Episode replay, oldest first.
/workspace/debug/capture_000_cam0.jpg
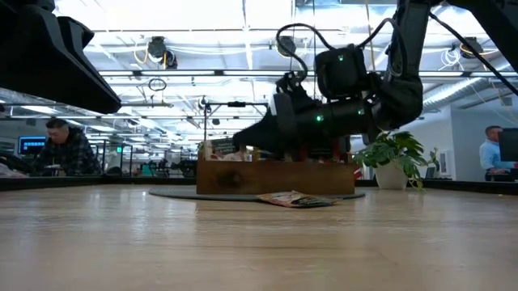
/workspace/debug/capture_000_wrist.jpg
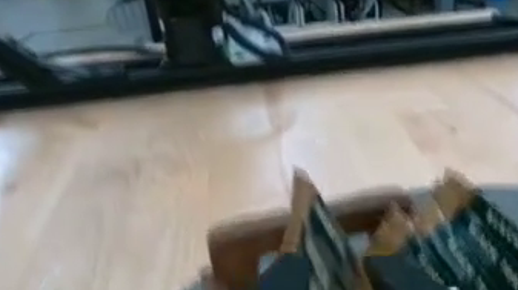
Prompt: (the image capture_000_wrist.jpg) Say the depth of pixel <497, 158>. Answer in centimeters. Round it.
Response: approx. 30 centimeters

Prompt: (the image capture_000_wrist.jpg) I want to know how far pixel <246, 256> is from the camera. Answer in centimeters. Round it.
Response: approx. 16 centimeters

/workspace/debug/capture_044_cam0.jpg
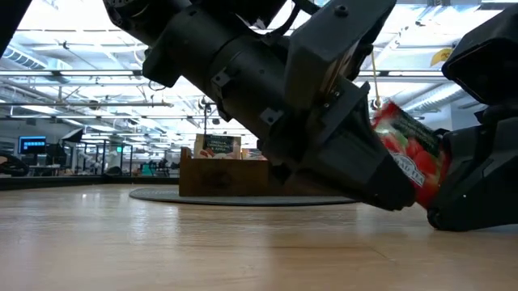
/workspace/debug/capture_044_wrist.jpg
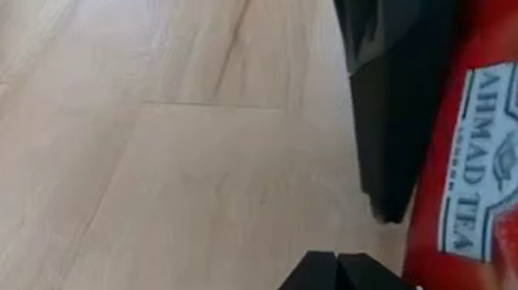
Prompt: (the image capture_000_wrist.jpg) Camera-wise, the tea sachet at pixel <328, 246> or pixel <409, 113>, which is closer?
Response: the tea sachet at pixel <328, 246>

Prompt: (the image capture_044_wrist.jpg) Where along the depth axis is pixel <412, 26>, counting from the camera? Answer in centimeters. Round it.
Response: approx. 11 centimeters

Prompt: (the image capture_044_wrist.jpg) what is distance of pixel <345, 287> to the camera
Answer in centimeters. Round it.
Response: approx. 9 centimeters

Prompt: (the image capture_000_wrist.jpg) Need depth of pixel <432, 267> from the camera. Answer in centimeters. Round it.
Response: approx. 13 centimeters

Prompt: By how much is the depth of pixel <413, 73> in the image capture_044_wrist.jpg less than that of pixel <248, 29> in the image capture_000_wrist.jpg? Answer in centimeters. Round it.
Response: 39 centimeters

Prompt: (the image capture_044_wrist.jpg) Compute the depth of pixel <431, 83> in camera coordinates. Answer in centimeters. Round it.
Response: approx. 11 centimeters

